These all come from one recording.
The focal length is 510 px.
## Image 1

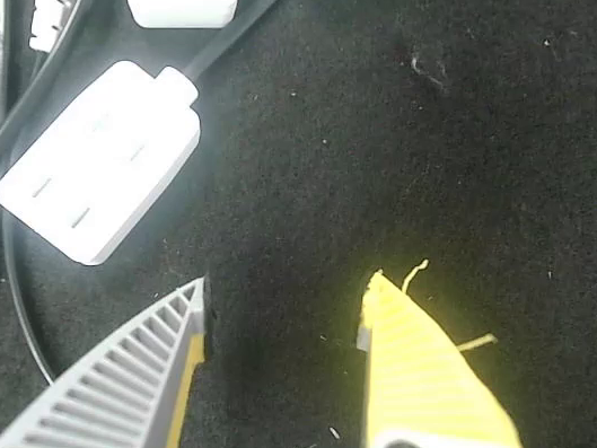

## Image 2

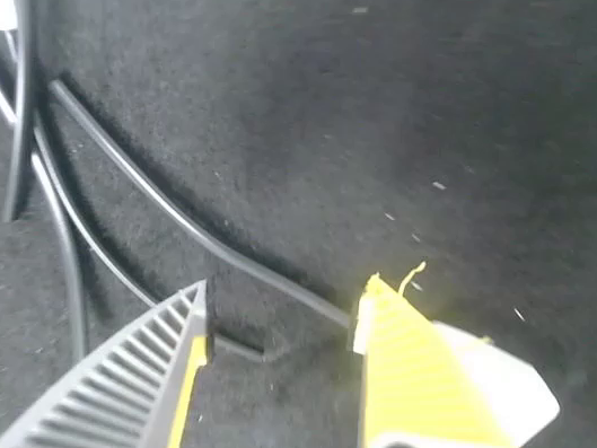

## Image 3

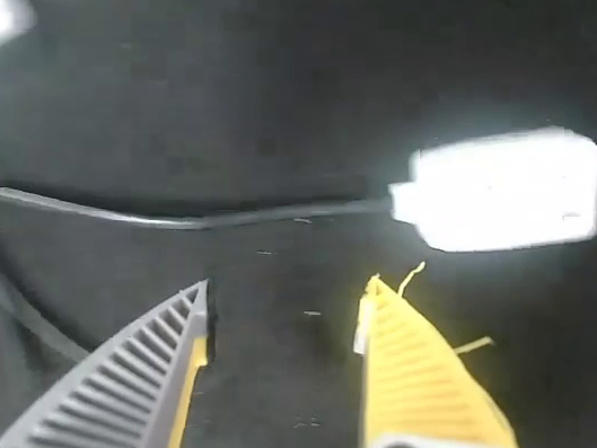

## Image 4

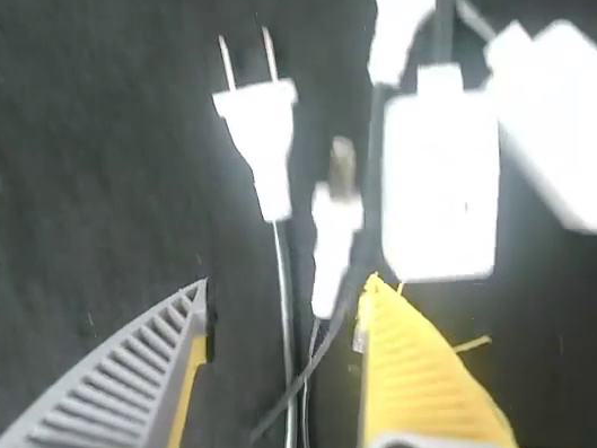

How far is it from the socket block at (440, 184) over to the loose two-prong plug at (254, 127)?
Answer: ~57 millimeters
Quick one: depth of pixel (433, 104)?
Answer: ~138 millimeters
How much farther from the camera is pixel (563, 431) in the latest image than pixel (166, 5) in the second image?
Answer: 56 millimeters
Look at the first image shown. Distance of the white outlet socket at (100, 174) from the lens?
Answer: ~129 millimeters
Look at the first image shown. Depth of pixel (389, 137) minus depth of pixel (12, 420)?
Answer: ~29 millimeters
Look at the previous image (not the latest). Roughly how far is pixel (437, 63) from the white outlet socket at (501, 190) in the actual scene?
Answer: ~43 millimeters
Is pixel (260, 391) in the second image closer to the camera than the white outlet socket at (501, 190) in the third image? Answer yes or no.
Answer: no
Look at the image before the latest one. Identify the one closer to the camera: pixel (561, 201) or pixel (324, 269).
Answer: pixel (561, 201)
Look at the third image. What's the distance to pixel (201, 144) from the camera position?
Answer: ~165 millimeters
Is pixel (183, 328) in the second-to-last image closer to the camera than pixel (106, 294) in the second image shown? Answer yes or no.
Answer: yes
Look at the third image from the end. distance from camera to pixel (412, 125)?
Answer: ~145 millimeters
